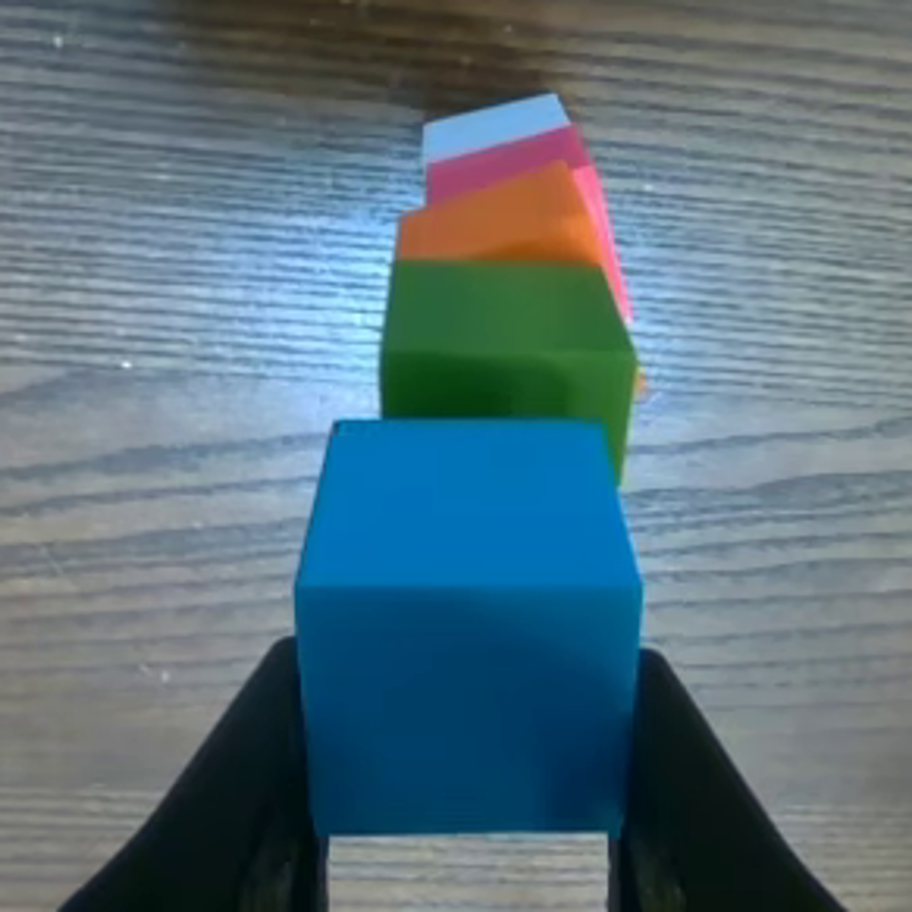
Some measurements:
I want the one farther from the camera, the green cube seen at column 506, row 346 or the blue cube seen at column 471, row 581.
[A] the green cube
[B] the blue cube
[A]

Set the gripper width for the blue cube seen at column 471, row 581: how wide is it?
2.5 cm

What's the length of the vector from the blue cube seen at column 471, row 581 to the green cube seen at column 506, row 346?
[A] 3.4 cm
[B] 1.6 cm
[A]

